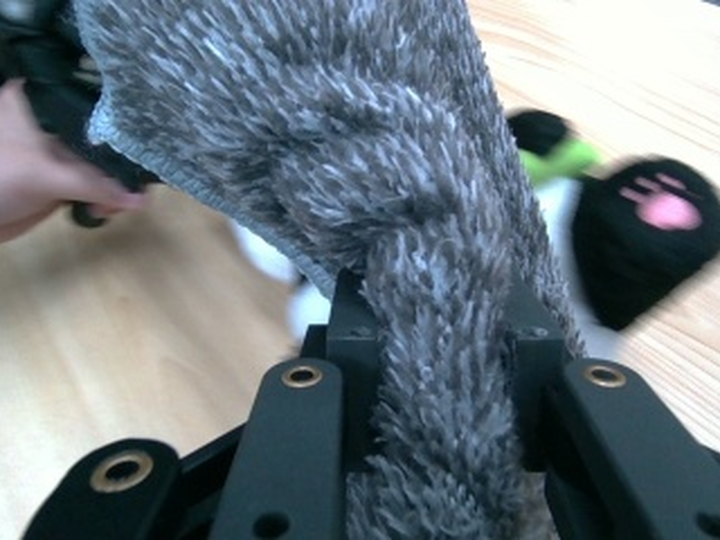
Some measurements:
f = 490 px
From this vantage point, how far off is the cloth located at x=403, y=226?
86 mm

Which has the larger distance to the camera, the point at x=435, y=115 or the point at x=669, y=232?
the point at x=669, y=232

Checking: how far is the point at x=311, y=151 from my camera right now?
91 mm

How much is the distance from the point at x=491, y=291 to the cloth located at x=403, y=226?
19 mm

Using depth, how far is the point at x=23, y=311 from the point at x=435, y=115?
342 mm

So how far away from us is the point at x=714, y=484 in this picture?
50 mm

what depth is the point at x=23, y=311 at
331 mm

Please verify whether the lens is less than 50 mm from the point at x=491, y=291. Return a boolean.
false

